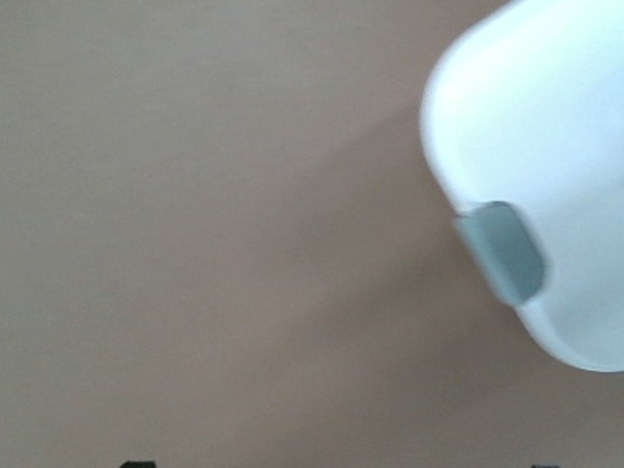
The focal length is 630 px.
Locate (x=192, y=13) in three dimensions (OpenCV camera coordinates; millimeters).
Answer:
(-87, -162, 478)

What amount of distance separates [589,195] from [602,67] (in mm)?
73

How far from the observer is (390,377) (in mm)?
551

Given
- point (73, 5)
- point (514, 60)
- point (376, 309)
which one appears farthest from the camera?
point (376, 309)

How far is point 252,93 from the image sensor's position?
490mm

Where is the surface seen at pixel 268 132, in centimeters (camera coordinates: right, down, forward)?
(-3.2, -7.9, 49.8)

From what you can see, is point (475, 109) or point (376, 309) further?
point (376, 309)

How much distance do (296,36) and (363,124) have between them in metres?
0.082

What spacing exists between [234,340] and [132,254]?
110mm

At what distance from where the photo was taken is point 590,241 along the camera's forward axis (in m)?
0.361

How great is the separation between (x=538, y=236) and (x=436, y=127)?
0.292ft

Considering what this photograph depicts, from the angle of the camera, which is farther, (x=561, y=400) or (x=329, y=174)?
(x=561, y=400)

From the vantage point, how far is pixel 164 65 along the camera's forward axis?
19.21 inches

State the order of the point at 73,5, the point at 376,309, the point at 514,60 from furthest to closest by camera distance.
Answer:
1. the point at 376,309
2. the point at 73,5
3. the point at 514,60

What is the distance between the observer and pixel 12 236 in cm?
52.8

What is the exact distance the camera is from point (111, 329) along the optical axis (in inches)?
21.47

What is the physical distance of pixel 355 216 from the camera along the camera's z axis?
20.18 inches

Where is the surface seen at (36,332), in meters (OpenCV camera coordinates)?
(-0.226, 0.082, 0.549)

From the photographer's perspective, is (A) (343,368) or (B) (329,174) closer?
(B) (329,174)

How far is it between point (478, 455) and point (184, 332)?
0.289 m

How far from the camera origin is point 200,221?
51.9cm

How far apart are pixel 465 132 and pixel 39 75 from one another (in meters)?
0.327

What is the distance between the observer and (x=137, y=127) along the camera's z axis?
1.644ft
